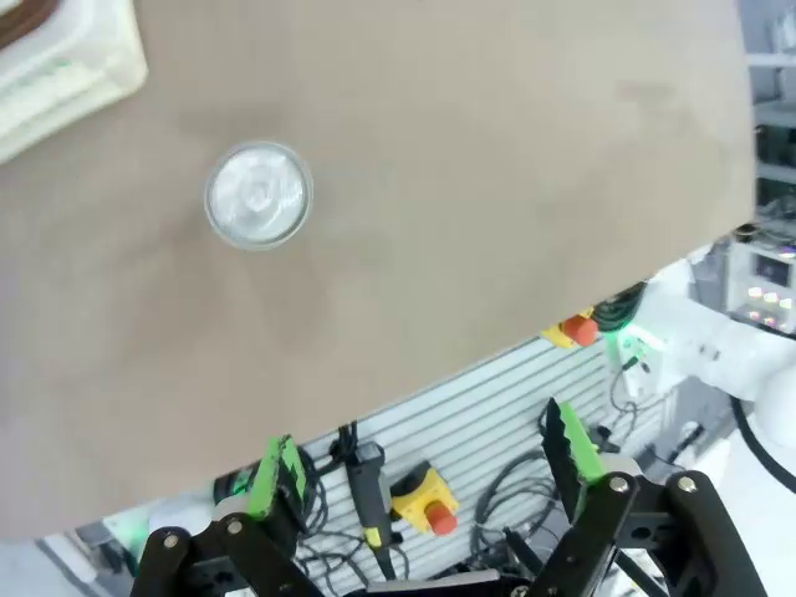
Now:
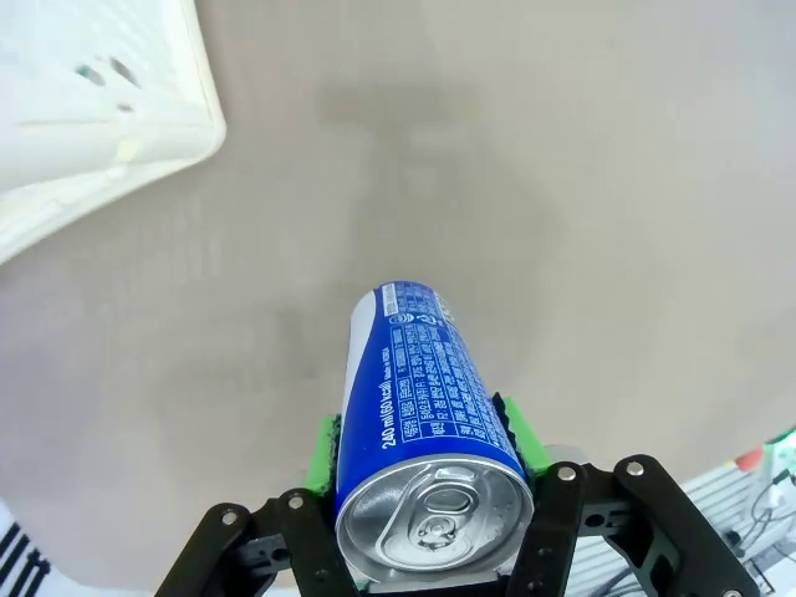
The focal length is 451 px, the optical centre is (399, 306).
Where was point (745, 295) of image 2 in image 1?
[534, 175]
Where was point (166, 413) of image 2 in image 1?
[89, 301]
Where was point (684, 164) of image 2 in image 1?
[467, 80]
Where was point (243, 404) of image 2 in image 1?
[152, 281]
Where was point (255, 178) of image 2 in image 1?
[165, 102]
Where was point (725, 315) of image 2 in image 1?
[518, 189]
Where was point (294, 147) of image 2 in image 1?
[192, 80]
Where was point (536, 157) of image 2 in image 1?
[355, 79]
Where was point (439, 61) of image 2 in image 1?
[289, 21]
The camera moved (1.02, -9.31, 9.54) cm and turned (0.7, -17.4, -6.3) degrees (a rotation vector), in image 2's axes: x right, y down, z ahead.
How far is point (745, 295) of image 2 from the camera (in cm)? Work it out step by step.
Match in image 1: (534, 175)
Lens distortion: too large to triangulate
Depth ≈ 25.9 cm
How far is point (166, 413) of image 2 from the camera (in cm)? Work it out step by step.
Match in image 1: (89, 301)
Lens distortion: too large to triangulate
Depth ≈ 26.7 cm
